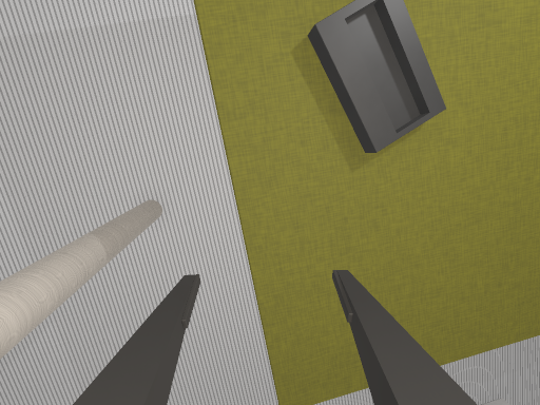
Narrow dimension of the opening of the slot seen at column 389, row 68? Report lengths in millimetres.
49
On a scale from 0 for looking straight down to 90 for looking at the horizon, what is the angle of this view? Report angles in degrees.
13
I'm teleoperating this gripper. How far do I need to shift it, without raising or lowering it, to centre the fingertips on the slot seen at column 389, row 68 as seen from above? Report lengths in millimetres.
242
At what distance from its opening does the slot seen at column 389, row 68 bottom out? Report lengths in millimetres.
17
